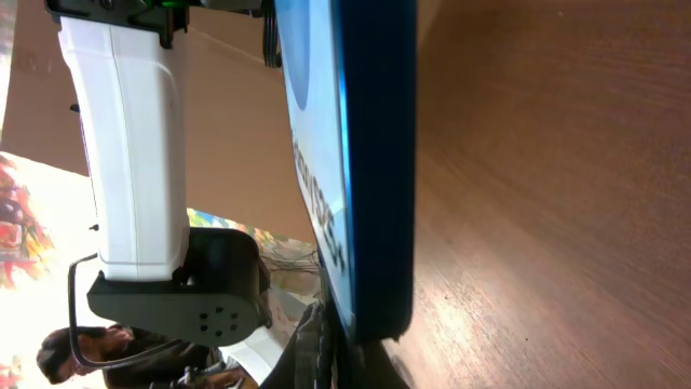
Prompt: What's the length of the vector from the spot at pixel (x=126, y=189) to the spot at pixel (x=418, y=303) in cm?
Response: 45.2 centimeters

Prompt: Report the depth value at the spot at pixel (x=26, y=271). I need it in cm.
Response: 206.9 centimeters

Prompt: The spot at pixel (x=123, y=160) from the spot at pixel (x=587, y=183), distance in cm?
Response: 43.0 centimeters

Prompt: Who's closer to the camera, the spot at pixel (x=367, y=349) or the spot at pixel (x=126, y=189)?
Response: The spot at pixel (x=367, y=349)

